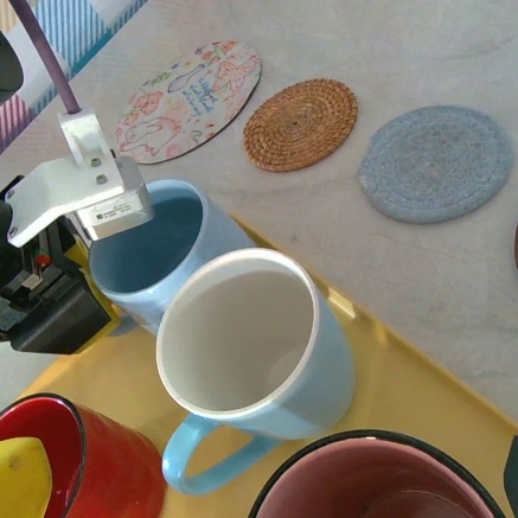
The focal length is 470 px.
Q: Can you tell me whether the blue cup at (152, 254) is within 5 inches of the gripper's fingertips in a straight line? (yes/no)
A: no
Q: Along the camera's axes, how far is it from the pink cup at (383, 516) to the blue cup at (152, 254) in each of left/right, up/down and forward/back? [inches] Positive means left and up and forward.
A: (5.8, 5.6, 4.4)
